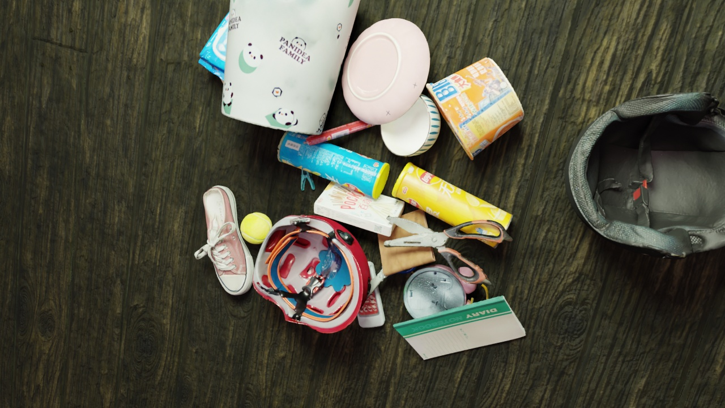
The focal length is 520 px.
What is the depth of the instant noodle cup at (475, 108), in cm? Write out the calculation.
Edge pixels: (455, 72), (497, 139)
Actual span ≈ 13.3 cm
Apparent span = √((497 − 455)² + (139 − 72)²) = 79 px
Distance from the camera = focal length × actual span / apparent span = 520 × 13.3 / 79 = 87.5 cm
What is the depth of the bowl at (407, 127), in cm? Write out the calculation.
Edge pixels: (386, 147), (438, 109)
Actual span ≈ 11.6 cm
Apparent span = √((438 − 386)² + (147 − 109)²) = 64 px
Distance from the camera = focal length × actual span / apparent span = 520 × 11.6 / 64 = 94.2 cm
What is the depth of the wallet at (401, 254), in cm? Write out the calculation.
Edge pixels: (381, 266), (433, 250)
Actual span ≈ 10.3 cm
Apparent span = √((433 − 381)² + (266 − 250)²) = 54 px
Distance from the camera = focal length × actual span / apparent span = 520 × 10.3 / 54 = 99.2 cm
